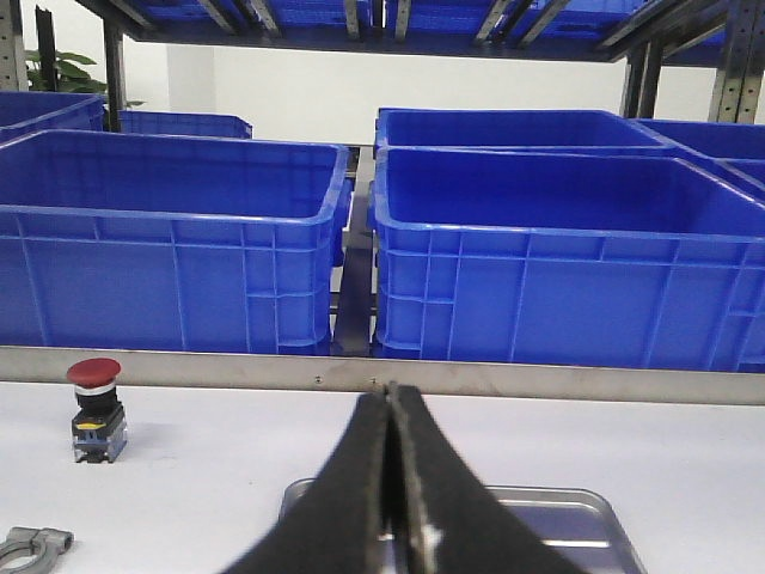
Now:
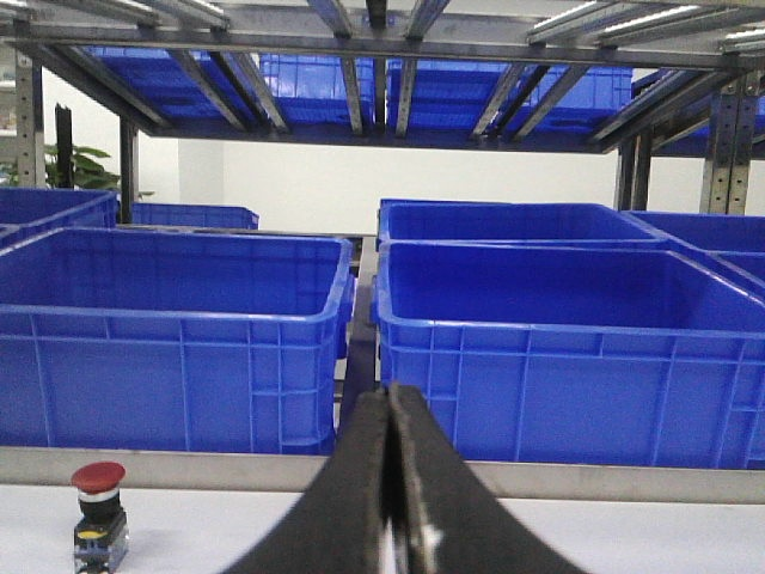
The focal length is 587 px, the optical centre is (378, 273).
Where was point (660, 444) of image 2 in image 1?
[654, 346]
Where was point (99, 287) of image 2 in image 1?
[88, 191]
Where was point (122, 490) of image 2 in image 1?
[120, 387]
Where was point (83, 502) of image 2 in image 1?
[79, 396]
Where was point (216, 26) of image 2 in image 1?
out of view
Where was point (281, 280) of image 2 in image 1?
[275, 186]
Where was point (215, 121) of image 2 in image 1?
[203, 24]
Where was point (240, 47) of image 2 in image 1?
out of view
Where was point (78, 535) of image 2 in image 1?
[76, 426]
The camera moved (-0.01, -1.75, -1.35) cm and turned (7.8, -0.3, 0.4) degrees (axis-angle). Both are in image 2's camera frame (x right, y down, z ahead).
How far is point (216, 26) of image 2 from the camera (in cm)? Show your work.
Same point in image 1: out of view, so can't triangulate
Estimated depth ≈ 127.8 cm
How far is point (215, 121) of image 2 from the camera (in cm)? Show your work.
Same point in image 1: (203, 24)
Lens distortion: small
Corrected for the turn = (203, 24) rotated by (-7.8, 0.3, -0.4) degrees = (213, 115)
Disparity in y = 115 - 121 = -6 px, too small to triangulate
Estimated depth ≈ 229.4 cm
